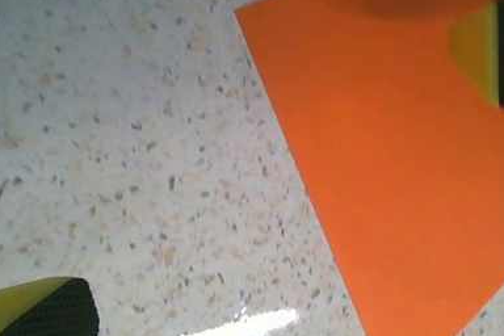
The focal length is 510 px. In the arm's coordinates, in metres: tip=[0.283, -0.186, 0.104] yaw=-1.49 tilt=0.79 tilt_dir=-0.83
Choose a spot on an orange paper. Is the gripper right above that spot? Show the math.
Orange paper: pixel (437, 189)
Where the gripper would land: (159, 217)
Gap right in the image ~ 0.133 m
Gap up in the image ~ -0.004 m
Image right, in the arm's axes = (cos(yaw), sin(yaw)) = (cos(-1.49), sin(-1.49)) = (0.081, -0.997)
Image up, in the arm's axes = (-sin(yaw), cos(yaw)) = (0.997, 0.081)
Move = gap right * image right + gap up * image up = 0.133 * (0.081, -0.997) + (-0.004) * (0.997, 0.081) = (0.007, -0.133) m
New position = tip + move = (0.283, -0.186) + (0.007, -0.133) = (0.290, -0.319) m
Distance to move = sqrt(0.007**2 + (-0.133)**2) = 0.133 m
Lined up (within 0.02 m)? 0.133 >= 0.02, so no
